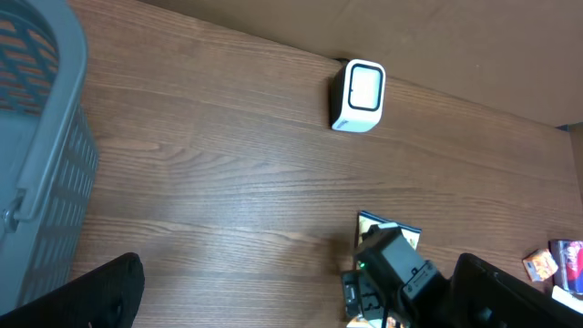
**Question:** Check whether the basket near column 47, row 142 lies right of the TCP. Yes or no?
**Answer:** no

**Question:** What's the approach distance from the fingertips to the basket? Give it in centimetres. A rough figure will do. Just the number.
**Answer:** 11

